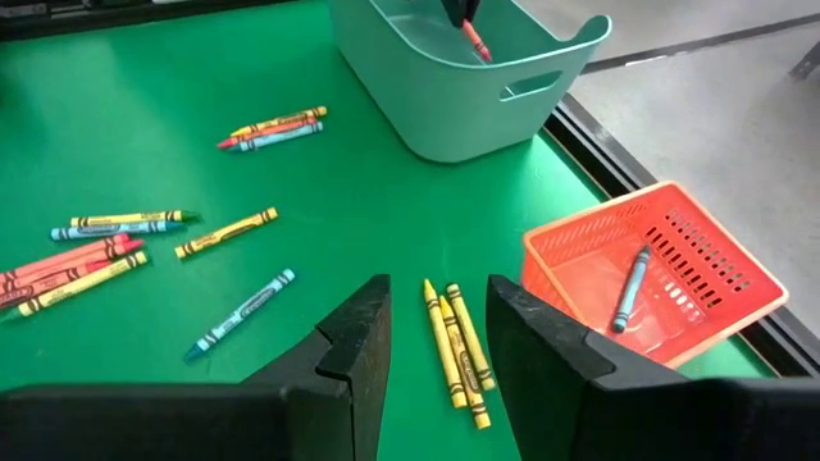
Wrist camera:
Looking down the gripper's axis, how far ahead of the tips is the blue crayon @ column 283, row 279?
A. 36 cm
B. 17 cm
B. 17 cm
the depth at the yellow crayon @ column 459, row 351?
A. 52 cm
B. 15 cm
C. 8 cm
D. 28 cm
D. 28 cm
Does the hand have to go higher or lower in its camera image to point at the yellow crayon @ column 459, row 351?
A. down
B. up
A. down
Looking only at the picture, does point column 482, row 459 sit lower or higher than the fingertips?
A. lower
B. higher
A. lower
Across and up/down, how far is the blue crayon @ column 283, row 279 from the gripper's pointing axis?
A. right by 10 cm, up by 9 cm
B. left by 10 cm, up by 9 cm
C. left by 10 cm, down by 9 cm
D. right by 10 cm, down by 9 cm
C. left by 10 cm, down by 9 cm
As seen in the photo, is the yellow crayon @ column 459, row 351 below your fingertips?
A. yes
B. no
A. yes
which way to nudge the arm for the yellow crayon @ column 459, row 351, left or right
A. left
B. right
B. right
